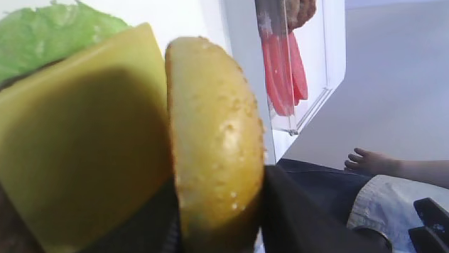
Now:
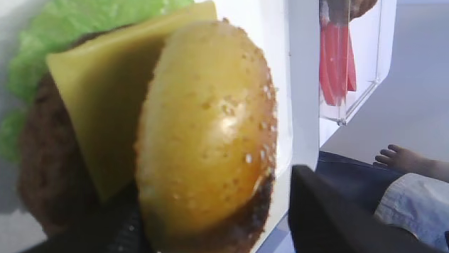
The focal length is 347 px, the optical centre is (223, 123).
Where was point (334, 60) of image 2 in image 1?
[279, 72]
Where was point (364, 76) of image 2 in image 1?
[315, 84]
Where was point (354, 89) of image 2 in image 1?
[306, 98]
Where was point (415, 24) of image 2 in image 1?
[368, 26]
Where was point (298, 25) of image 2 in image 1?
[240, 40]
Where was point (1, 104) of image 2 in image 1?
out of view
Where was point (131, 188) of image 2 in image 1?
on the gripper
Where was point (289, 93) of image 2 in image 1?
hidden
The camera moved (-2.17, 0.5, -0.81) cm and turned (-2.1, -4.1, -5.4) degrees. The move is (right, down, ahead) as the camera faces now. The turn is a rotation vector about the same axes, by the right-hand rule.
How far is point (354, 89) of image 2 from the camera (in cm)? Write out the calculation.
Match in image 1: (306, 98)
Lens distortion: small
Without the rotation = (306, 98) rotated by (2.1, 4.1, 5.4) degrees = (336, 94)
Disparity in x = 336 - 354 = -18 px
Pixels from centre = 336 - 223 = 113 px
Depth = (focal length * move right - pixels from centre * move ahead) / disparity = (347 * (-2.17) - 113 * (-0.81)) / (-18) = (-752.99 - (-91.53)) / (-18) = -661.46 / (-18) = 36.7 cm
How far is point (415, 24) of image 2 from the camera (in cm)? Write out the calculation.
Match in image 1: (368, 26)
Lens distortion: small
Without the rotation = (368, 26) rotated by (2.1, 4.1, 5.4) degrees = (409, 25)
Disparity in x = 409 - 415 = -6 px, too small to triangulate
Depth by eye ~ 131.4 cm
